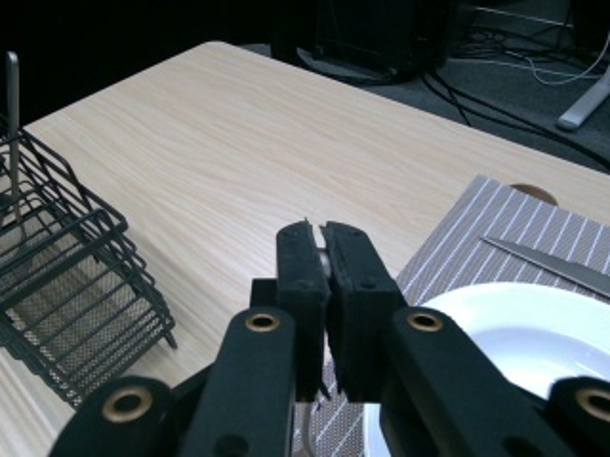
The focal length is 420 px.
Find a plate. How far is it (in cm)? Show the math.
Location: (549, 334)
Opposite edges: (551, 383), (573, 294)
Apparent size = √((573 - 551)² + (383 - 294)²) = 92 px
True size ≈ 6.0 cm
Depth = focal length · true size / apparent size = 420 · 6.0 / 92 = 27.4 cm
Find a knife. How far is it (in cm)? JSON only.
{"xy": [574, 271], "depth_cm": 32.5}
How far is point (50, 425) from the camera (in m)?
0.272
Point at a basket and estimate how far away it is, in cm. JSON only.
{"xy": [56, 309], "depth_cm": 30.3}
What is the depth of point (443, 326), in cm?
6.9
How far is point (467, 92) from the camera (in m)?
1.742
